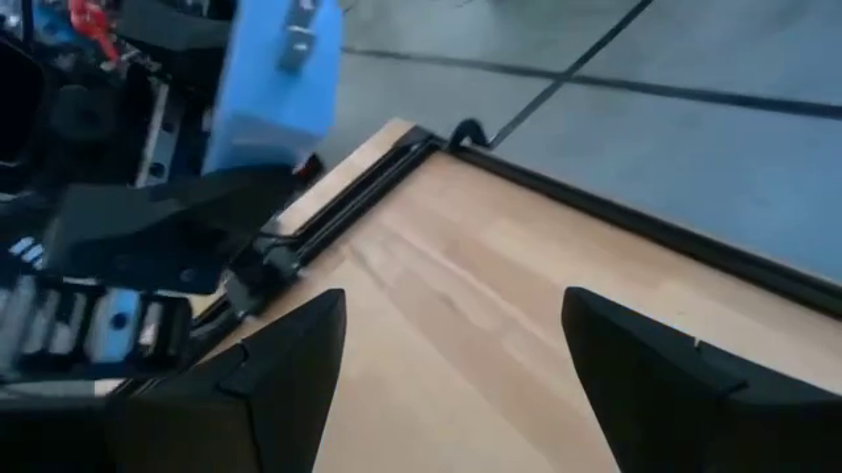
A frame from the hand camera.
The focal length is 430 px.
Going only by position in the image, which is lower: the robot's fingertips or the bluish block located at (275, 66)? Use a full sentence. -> The robot's fingertips are lower in the image.
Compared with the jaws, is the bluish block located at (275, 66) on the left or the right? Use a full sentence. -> To center on the bluish block located at (275, 66), the arm must translate left.
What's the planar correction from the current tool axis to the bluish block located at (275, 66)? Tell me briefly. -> Shift 0.048m left and 0.058m up.
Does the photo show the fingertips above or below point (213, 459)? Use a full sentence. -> The fingertips appear above point (213, 459) in the photo.
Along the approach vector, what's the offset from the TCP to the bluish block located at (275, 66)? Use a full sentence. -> The forward offset of the bluish block located at (275, 66) from the gripper's fingertips along the gripper's axis is 0.025m.
